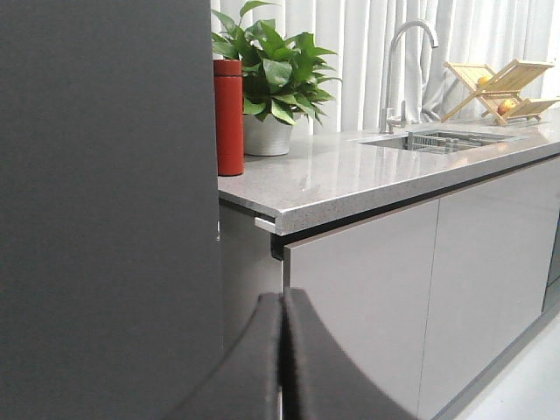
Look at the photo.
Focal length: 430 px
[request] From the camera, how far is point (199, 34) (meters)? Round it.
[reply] 0.50 meters
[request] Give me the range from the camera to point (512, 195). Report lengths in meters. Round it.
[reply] 1.34 meters
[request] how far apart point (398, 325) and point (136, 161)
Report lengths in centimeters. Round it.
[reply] 77 centimeters
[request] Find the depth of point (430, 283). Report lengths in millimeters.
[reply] 1085 millimeters
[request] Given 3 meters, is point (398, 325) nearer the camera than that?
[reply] yes
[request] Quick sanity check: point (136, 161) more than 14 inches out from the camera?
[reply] yes
